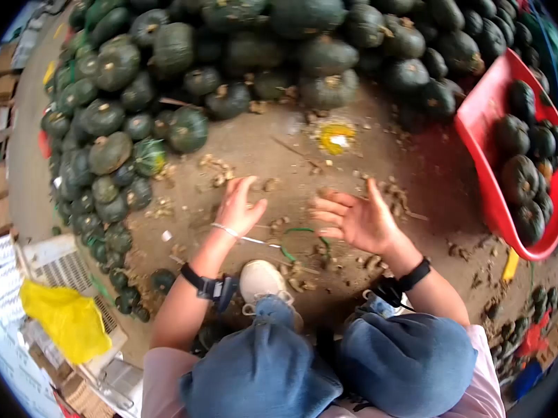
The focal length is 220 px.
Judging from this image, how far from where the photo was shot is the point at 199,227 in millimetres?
512

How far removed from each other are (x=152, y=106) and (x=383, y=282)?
61.9cm

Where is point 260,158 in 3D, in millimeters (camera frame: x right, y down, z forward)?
(-41, -112, 463)

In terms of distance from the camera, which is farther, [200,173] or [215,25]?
[200,173]

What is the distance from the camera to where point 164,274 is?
1.687ft

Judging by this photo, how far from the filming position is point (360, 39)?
244mm

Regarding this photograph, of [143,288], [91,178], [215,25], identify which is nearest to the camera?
[215,25]

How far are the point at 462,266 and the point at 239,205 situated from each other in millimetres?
640

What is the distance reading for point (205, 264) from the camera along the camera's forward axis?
12.75 inches

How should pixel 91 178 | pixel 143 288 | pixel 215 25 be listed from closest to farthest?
1. pixel 215 25
2. pixel 91 178
3. pixel 143 288

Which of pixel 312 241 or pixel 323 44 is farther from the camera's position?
pixel 312 241

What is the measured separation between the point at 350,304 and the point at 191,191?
502mm

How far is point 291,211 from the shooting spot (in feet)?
1.560

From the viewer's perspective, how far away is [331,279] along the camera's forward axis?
0.495m

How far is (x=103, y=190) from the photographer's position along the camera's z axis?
15.96 inches

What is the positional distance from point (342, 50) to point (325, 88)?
0.295 feet

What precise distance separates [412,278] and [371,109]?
35.3cm

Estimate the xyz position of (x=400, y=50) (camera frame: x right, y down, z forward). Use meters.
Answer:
(0.216, -0.284, 0.258)

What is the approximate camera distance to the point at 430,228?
435 mm

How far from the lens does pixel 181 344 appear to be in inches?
9.68

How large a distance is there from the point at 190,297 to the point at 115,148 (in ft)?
1.113

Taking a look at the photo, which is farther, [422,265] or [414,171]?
[414,171]

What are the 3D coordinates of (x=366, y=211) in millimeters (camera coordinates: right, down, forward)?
(140, 4, 325)
